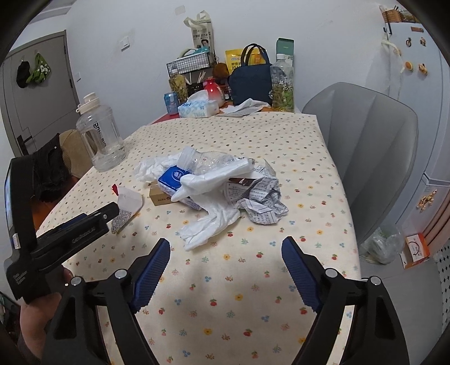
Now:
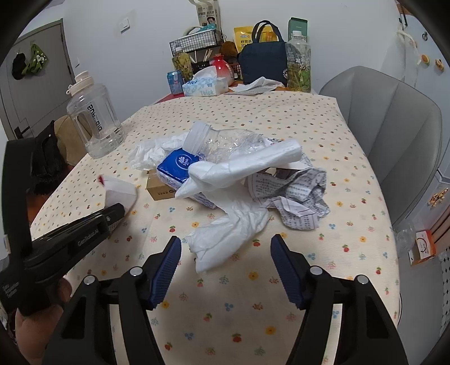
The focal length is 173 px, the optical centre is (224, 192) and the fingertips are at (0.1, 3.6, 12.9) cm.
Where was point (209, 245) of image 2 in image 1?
[194, 233]
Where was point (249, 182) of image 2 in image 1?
[224, 189]
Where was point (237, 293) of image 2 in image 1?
[214, 269]
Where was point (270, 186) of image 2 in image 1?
[238, 191]
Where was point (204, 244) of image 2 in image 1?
[191, 233]
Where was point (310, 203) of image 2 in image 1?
[270, 204]
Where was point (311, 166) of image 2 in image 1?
[266, 175]
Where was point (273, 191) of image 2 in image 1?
[240, 195]
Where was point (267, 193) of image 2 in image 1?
[237, 197]
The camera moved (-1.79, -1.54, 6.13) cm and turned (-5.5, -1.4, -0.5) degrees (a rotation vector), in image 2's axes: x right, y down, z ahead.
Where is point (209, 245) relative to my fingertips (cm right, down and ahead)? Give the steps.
Same point in image 1: (194, 233)
Lens distortion: small
With the camera's turn undone = (194, 233) rotated by (5.5, 1.4, 0.5) degrees = (199, 215)
Parallax in y = 215 - 245 = -30 px
Pixels from centre = 215 - 192 = 23 px
Depth = (focal length × move down - pixels from centre × move ahead) / parallax = (173 × (-1.54) - 23 × 6.13) / (-30) = (-266.42 - 140.99) / (-30) = -407.41 / (-30) = 13.6 cm
Right of the camera = (x - centre x) × depth / focal length = (209 - 224) × 13.6 / 173 = -1.2 cm
Down from the camera = (y - centre y) × depth / focal length = (245 - 192) × 13.6 / 173 = 4.2 cm
Offset = (right, down, depth) - fingertips = (-1.2, 4.2, 13.6) - (0.1, 3.6, 12.9) = (-1.3, 0.6, 0.7) cm
Is that point where the fingertips would close? yes
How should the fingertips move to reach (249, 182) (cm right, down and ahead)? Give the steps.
Same point in image 1: (224, 189)
Lens distortion: small
With the camera's turn undone = (224, 189) rotated by (5.5, 1.4, 0.5) degrees = (228, 172)
Parallax in x = 228 - 249 = -21 px
Pixels from centre = 228 - 224 = 4 px
Depth = (focal length × move right - pixels from centre × move ahead) / parallax = (173 × (-1.79) - 4 × 6.13) / (-21) = (-309.67 - 24.52) / (-21) = -334.19 / (-21) = 15.9 cm
Right of the camera = (x - centre x) × depth / focal length = (249 - 224) × 15.9 / 173 = 2.3 cm
Down from the camera = (y - centre y) × depth / focal length = (182 - 192) × 15.9 / 173 = -0.9 cm
Offset = (right, down, depth) - fingertips = (2.3, -0.9, 15.9) - (0.1, 3.6, 12.9) = (2.2, -4.5, 3.0) cm
Is that point where the fingertips would close? no
